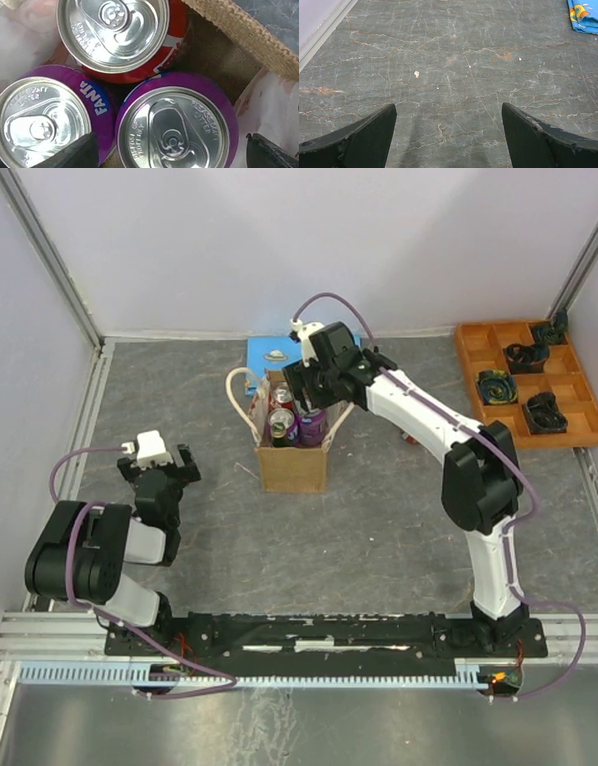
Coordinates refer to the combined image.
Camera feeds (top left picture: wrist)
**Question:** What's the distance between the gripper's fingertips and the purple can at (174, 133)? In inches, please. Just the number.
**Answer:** 0.3

